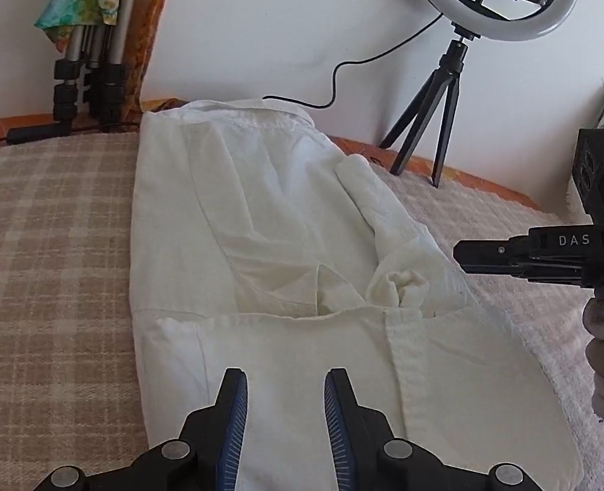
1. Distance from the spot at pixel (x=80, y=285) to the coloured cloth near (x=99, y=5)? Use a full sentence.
As the crow flies, the coloured cloth near (x=99, y=5) to the spot at pixel (x=80, y=285) is 0.249 m.
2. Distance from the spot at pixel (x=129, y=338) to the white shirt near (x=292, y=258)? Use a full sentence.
As the crow flies, the white shirt near (x=292, y=258) to the spot at pixel (x=129, y=338) is 0.101 m.
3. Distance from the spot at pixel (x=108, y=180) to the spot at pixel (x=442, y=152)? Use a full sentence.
As the crow flies, the spot at pixel (x=442, y=152) to the spot at pixel (x=108, y=180) is 0.411 m.
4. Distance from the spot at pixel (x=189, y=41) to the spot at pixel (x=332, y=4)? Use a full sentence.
As the crow flies, the spot at pixel (x=332, y=4) to the spot at pixel (x=189, y=41) is 0.173 m.
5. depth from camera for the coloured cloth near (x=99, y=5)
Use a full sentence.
From the look of it, the coloured cloth near (x=99, y=5) is 0.239 m from the camera.
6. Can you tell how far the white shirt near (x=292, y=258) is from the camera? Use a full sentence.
The estimated depth of the white shirt near (x=292, y=258) from the camera is 0.212 m.
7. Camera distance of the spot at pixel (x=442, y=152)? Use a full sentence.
The estimated depth of the spot at pixel (x=442, y=152) from the camera is 0.474 m.
